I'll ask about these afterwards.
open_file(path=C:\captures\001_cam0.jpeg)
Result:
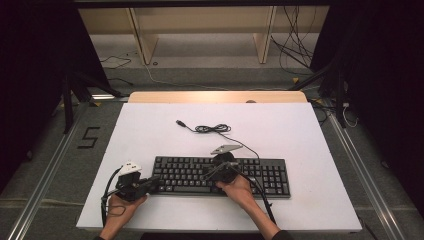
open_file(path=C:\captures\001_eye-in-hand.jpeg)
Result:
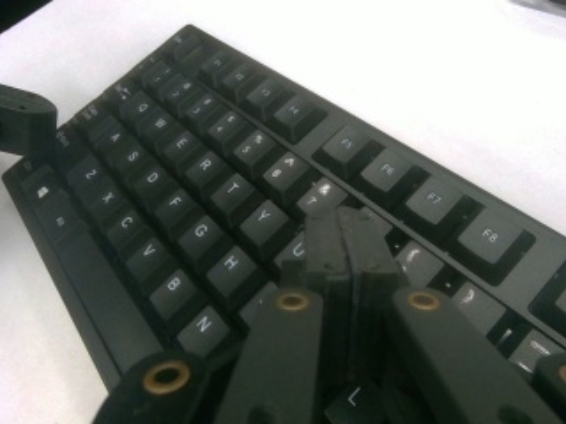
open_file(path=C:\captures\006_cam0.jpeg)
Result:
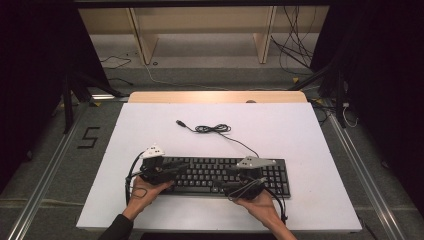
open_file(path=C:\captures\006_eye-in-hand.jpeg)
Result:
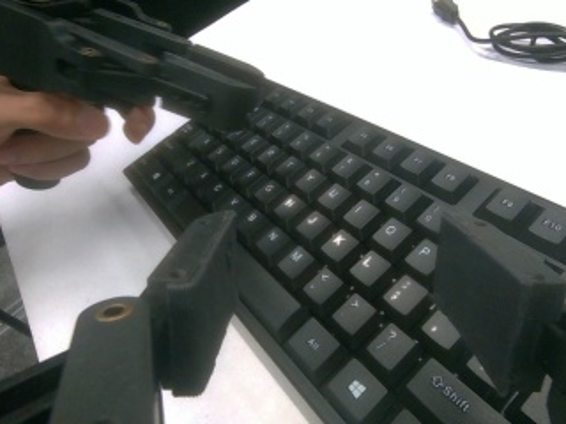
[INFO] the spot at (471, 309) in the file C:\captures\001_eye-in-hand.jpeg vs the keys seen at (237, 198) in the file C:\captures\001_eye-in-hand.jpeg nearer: the spot at (471, 309) in the file C:\captures\001_eye-in-hand.jpeg
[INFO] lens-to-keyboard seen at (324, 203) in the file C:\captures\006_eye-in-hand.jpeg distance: 19.3 cm
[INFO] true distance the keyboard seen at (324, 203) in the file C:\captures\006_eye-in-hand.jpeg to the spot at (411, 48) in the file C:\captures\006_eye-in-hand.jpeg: 18.6 cm
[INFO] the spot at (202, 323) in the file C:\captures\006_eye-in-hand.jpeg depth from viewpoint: 7.7 cm
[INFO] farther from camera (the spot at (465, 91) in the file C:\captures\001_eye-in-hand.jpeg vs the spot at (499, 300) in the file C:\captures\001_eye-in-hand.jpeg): the spot at (465, 91) in the file C:\captures\001_eye-in-hand.jpeg
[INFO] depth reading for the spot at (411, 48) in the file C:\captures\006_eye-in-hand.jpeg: 30.1 cm
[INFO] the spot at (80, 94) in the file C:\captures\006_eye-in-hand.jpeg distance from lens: 17.4 cm
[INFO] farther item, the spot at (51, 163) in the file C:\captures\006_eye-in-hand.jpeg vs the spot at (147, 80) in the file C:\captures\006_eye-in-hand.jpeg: the spot at (51, 163) in the file C:\captures\006_eye-in-hand.jpeg
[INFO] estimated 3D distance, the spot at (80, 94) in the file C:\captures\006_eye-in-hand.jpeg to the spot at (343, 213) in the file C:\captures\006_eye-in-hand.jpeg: 13.2 cm
